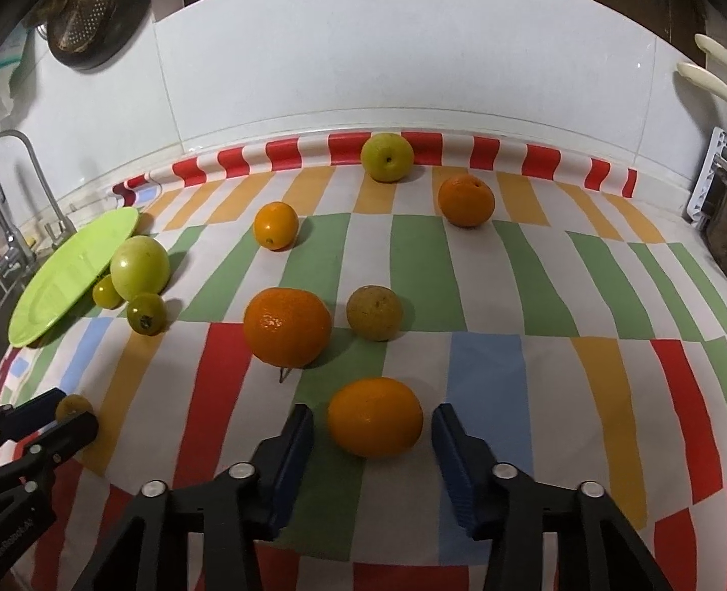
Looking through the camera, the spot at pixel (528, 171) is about 294 millimeters away.
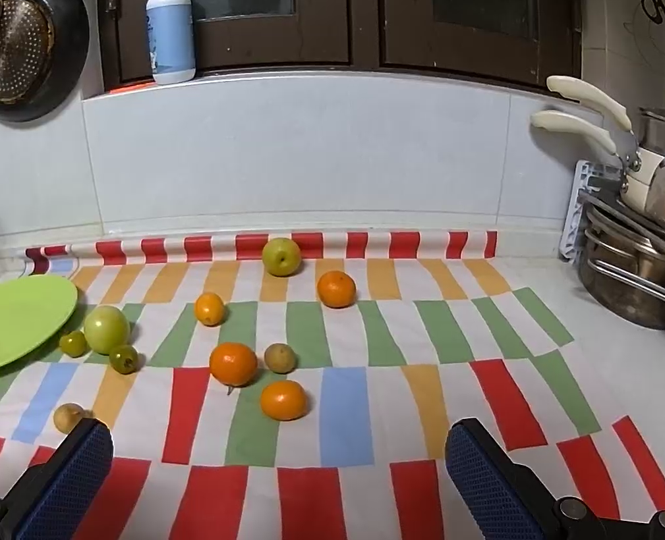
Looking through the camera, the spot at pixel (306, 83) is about 477 millimeters away.
